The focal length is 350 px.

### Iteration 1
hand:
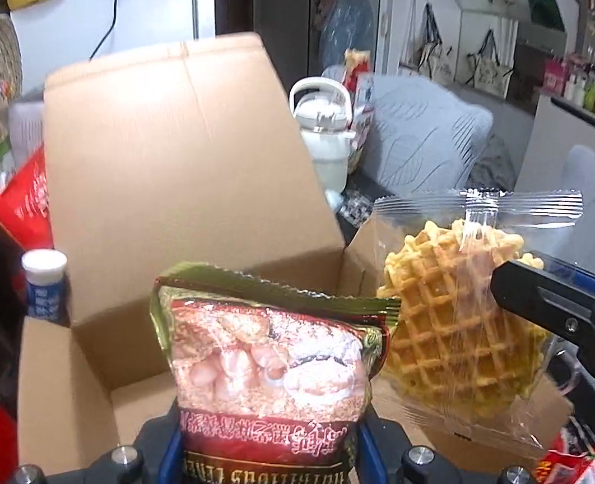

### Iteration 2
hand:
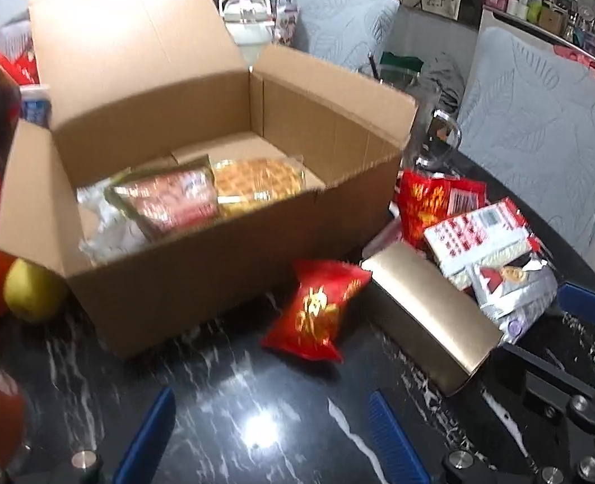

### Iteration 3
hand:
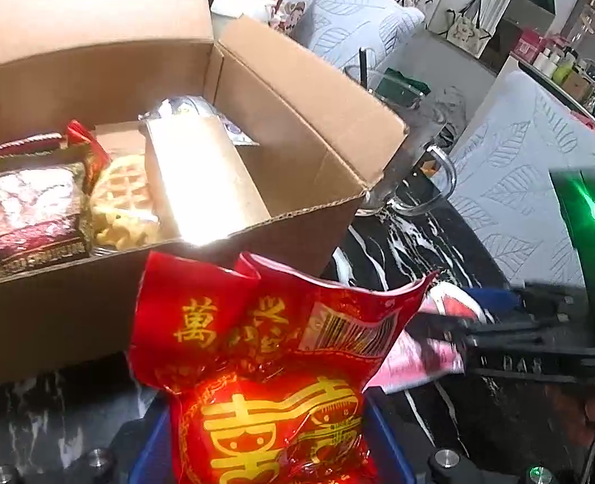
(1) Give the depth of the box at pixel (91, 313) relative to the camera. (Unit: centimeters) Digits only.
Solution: 11.4
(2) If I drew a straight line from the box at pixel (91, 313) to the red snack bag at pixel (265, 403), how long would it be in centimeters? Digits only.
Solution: 7.7
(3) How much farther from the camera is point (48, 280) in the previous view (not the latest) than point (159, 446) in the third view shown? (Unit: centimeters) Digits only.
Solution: 11.5
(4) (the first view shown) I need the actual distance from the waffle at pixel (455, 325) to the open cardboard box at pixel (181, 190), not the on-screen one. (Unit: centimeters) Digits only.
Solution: 21.4
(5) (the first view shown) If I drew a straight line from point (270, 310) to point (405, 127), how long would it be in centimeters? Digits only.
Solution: 66.0
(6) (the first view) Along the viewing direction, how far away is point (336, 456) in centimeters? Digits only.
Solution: 7.4
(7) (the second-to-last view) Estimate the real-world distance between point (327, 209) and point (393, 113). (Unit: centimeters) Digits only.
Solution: 10.2
